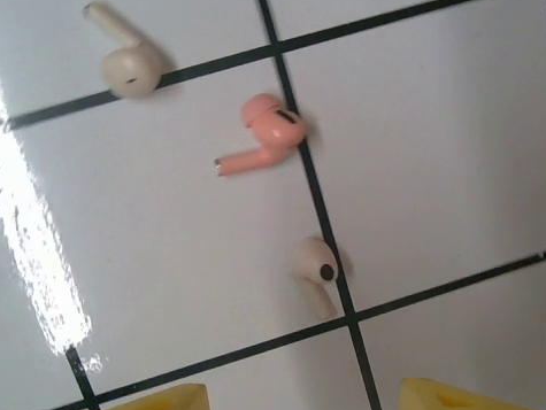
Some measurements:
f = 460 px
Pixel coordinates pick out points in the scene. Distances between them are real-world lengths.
(1) What's the as-the-crow-flies distance from pixel (410, 196) to pixel (374, 276)? No need to be exact.
Solution: 0.03 metres.
(2) How far is pixel (68, 17) from me, looking through this camera? No need to be exact.
Solution: 0.15 metres.
(3) Tell me how far into the scene pixel (378, 53) sits, measured from the camera. No need to be exact.
Solution: 0.16 metres.
